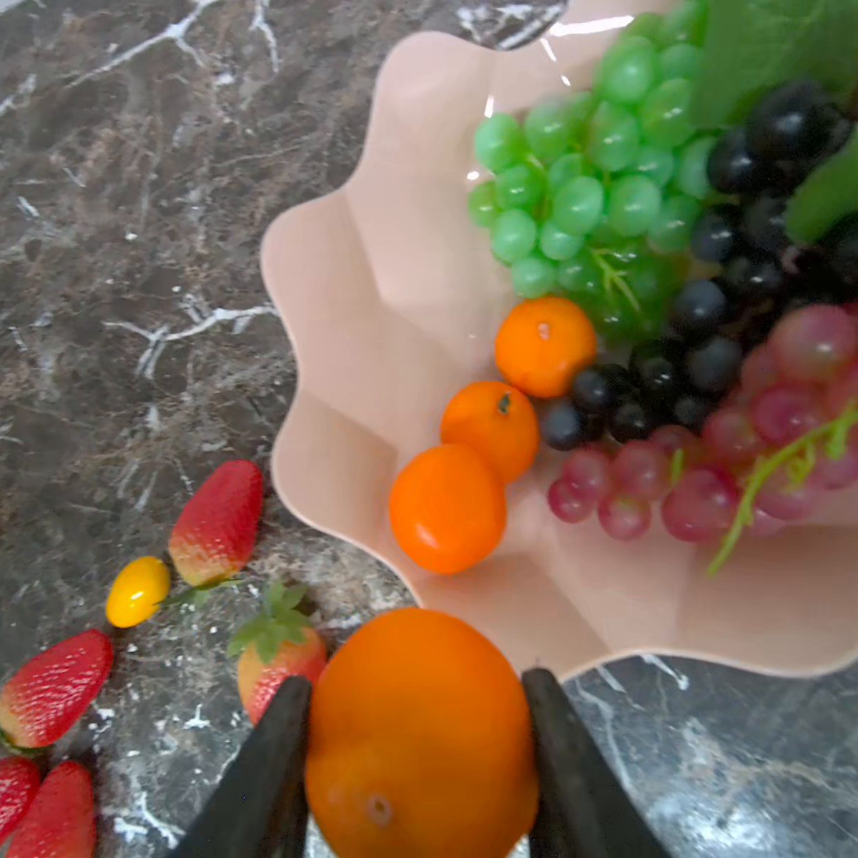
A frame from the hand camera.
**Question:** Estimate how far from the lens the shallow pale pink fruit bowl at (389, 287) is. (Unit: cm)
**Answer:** 23.1 centimeters.

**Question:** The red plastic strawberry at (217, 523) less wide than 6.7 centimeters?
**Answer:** Yes.

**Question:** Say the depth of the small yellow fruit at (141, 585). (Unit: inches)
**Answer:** 9.7 inches.

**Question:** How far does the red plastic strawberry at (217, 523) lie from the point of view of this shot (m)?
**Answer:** 0.231 meters.

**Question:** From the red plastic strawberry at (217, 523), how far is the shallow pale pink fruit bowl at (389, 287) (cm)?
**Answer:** 13.4 centimeters.

